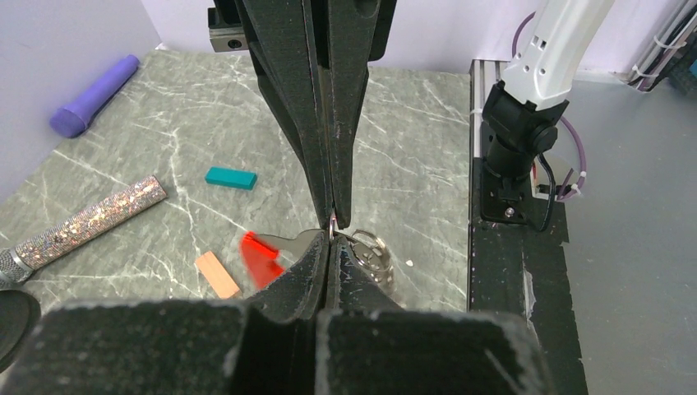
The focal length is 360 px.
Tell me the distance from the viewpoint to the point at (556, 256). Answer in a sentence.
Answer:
The camera is 0.448 m from the point at (556, 256).
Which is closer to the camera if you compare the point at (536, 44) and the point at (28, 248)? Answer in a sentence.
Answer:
The point at (536, 44) is closer.
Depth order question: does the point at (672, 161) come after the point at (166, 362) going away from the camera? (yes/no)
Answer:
Yes
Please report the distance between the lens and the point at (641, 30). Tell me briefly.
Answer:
About 0.611 m from the camera.
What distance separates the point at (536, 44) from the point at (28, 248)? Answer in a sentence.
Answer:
My estimate is 0.653 m.
